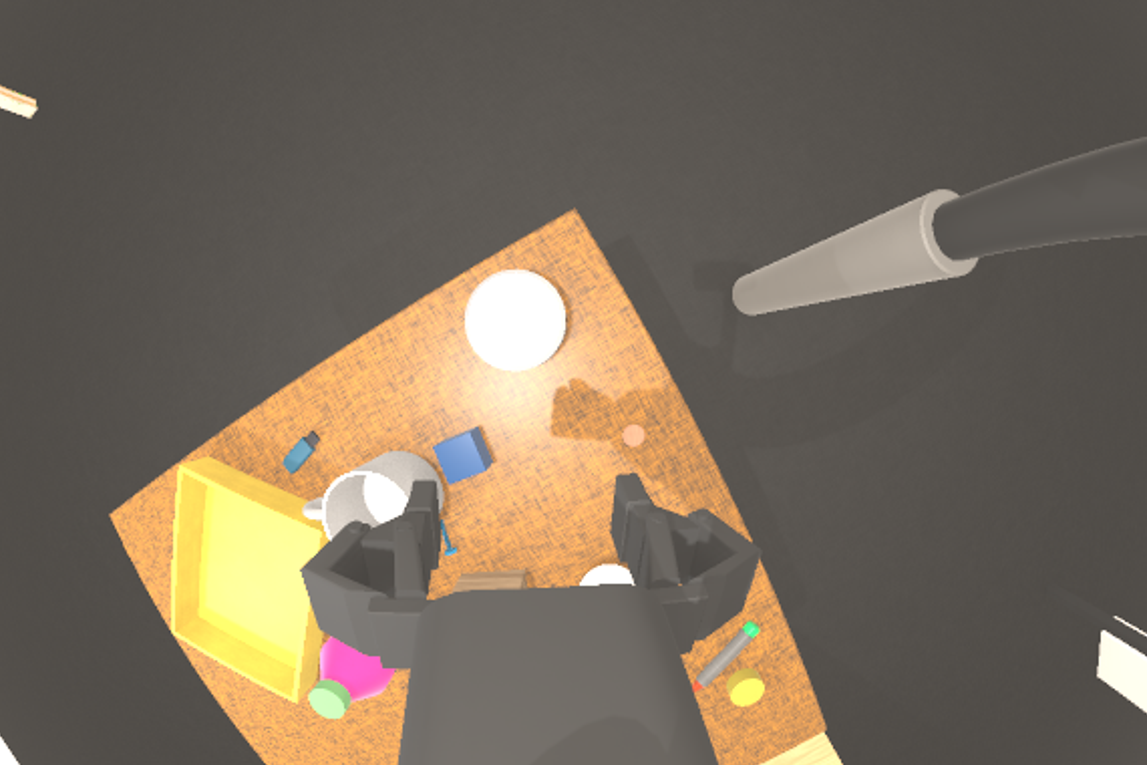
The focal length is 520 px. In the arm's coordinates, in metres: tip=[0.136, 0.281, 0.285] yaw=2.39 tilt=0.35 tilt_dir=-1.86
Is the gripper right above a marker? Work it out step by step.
Marker: at (725, 655)
Where the gripper would land: (559, 412)
Offset right in the picture ≈ 0.168 m
Offset up in the picture ≈ -0.246 m
Picture right, in the arm's axes = (cos(yaw), sin(yaw)) = (cos(2.39), sin(2.39)) = (-0.731, 0.683)
Picture up, in the arm's axes = (-sin(yaw), cos(yaw)) = (-0.683, -0.731)
Move = offset right * picture right + offset up * picture up = 0.168 * (-0.731, 0.683) + (-0.246) * (-0.683, -0.731) = (0.045, 0.295) m
Target = tip + move = (0.136, 0.281) + (0.045, 0.295) = (0.181, 0.576) m
Length of the move = sqrt(0.045^2 + 0.295^2) = 0.298 m
Lined up (within 0.02 m)? 0.298 >= 0.02, so no
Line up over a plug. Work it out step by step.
Plug: at (300, 451)
Where the gripper would land: (559, 412)
Offset right in the picture ≈ -0.253 m
Offset up in the picture ≈ -0.040 m
Picture right, in the arm's axes = (cos(yaw), sin(yaw)) = (cos(2.39), sin(2.39)) = (-0.731, 0.683)
Picture up, in the arm's axes = (-sin(yaw), cos(yaw)) = (-0.683, -0.731)
Move = offset right * picture right + offset up * picture up = -0.253 * (-0.731, 0.683) + (-0.040) * (-0.683, -0.731) = (0.212, -0.144) m
Target = tip + move = (0.136, 0.281) + (0.212, -0.144) = (0.348, 0.137) m
Length of the move = sqrt(0.212^2 + (-0.144)^2) = 0.256 m
Lined up to begin with (within 0.02 m)? 0.256 >= 0.02, so no
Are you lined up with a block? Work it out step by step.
Block: at (463, 455)
Where the gripper would land: (559, 412)
Offset right in the picture ≈ -0.079 m
Offset up in the picture ≈ -0.033 m
Picture right, in the arm's axes = (cos(yaw), sin(yaw)) = (cos(2.39), sin(2.39)) = (-0.731, 0.683)
Picture up, in the arm's axes = (-sin(yaw), cos(yaw)) = (-0.683, -0.731)
Move = offset right * picture right + offset up * picture up = -0.079 * (-0.731, 0.683) + (-0.033) * (-0.683, -0.731) = (0.080, -0.030) m
Target = tip + move = (0.136, 0.281) + (0.080, -0.030) = (0.216, 0.251) m
Length of the move = sqrt(0.080^2 + (-0.030)^2) = 0.085 m
Lined up (within 0.02 m)? 0.085 >= 0.02, so no
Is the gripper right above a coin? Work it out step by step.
Coin: at (632, 435)
Where the gripper would land: (559, 412)
Offset right in the picture ≈ 0.065 m
Offset up in the picture ≈ -0.021 m
Picture right, in the arm's axes = (cos(yaw), sin(yaw)) = (cos(2.39), sin(2.39)) = (-0.731, 0.683)
Picture up, in the arm's axes = (-sin(yaw), cos(yaw)) = (-0.683, -0.731)
Move = offset right * picture right + offset up * picture up = 0.065 * (-0.731, 0.683) + (-0.021) * (-0.683, -0.731) = (-0.033, 0.060) m
Target = tip + move = (0.136, 0.281) + (-0.033, 0.060) = (0.103, 0.341) m
Length of the move = sqrt((-0.033)^2 + 0.060^2) = 0.068 m
Lined up (within 0.02 m)? 0.068 >= 0.02, so no
